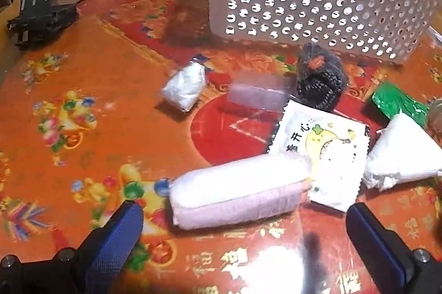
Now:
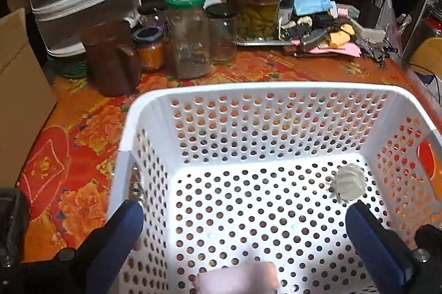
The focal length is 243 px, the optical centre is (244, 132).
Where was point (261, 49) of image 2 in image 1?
out of view
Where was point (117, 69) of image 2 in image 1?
out of view
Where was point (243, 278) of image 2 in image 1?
hidden
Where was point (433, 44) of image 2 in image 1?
out of view
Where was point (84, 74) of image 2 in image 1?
out of view
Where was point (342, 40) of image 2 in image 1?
out of view
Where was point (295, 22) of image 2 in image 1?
out of view
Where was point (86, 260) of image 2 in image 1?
on the gripper
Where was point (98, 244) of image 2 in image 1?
on the gripper
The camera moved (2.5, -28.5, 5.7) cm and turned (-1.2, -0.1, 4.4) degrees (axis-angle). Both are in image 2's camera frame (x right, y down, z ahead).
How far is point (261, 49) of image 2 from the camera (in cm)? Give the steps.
In image 1: out of view, so can't triangulate
Estimated depth ≈ 49.7 cm
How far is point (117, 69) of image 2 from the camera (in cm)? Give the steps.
In image 1: out of view, so can't triangulate
Estimated depth ≈ 34.8 cm
